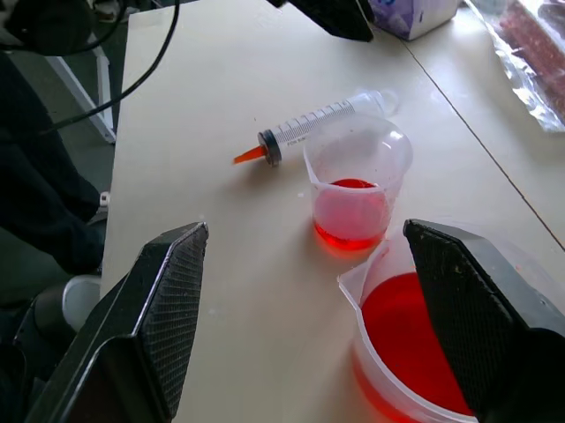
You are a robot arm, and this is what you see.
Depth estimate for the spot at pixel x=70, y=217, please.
951 mm.
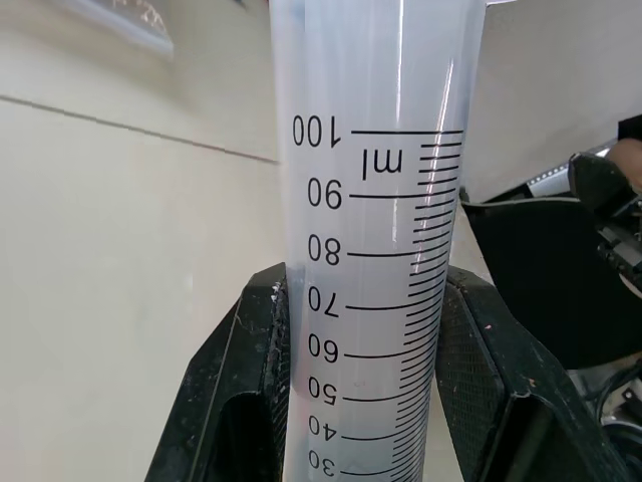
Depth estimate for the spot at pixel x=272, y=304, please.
74 mm.
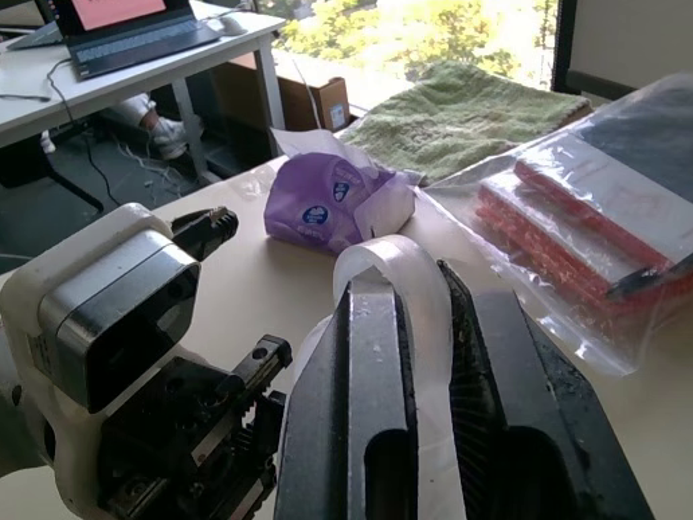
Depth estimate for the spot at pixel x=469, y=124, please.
649 mm.
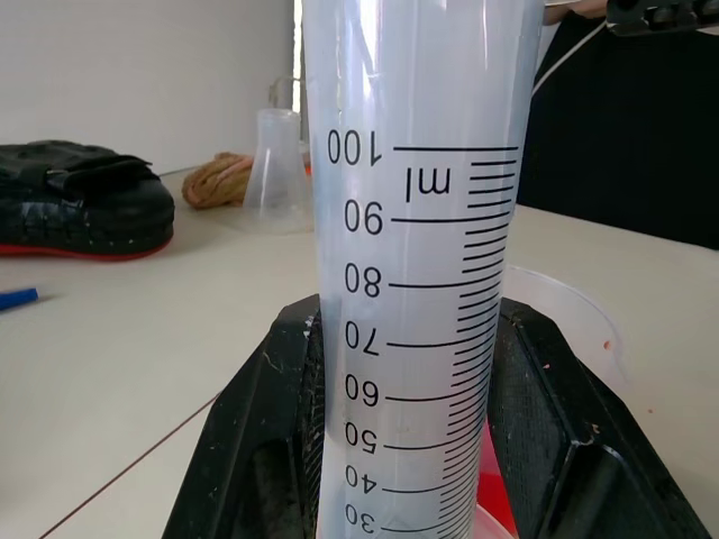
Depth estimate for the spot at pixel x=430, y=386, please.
75 mm.
